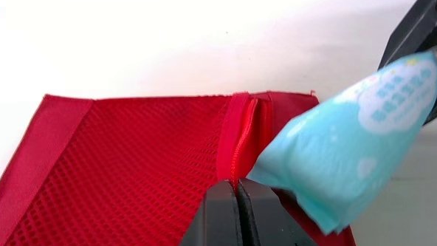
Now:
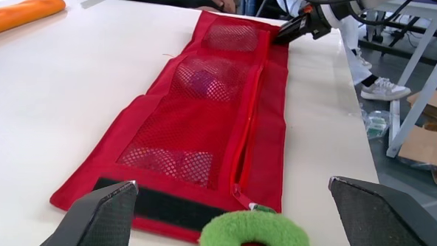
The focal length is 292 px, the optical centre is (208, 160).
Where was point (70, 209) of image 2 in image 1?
on the gripper
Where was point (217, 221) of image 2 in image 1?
out of view
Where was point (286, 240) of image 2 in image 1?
out of view
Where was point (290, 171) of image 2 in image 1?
out of view
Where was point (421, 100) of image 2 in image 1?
out of view
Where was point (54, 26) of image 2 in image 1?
out of view
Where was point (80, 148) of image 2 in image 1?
out of view
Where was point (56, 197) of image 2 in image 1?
out of view
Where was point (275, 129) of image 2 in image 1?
out of view
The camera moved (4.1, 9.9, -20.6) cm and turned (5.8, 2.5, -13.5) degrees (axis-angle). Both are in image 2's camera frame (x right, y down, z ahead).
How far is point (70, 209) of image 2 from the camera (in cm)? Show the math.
In image 1: it moves with the camera, so can't triangulate
Depth ≈ 7.5 cm
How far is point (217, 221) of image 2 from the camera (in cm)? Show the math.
In image 1: out of view, so can't triangulate
Depth ≈ 20.3 cm
